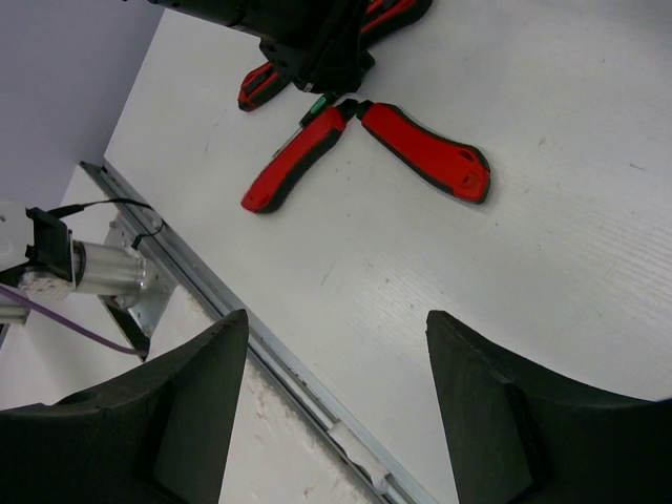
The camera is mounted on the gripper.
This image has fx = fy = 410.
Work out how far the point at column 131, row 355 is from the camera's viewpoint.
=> It's roughly 54.7 centimeters from the lens.
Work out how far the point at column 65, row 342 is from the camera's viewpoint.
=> It's roughly 65.9 centimeters from the lens.
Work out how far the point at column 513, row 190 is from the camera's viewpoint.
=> It's roughly 30.3 centimeters from the lens.
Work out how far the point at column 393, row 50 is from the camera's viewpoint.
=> It's roughly 38.5 centimeters from the lens.
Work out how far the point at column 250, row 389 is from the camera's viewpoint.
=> It's roughly 41.5 centimeters from the lens.
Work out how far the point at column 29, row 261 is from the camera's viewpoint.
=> It's roughly 43.2 centimeters from the lens.
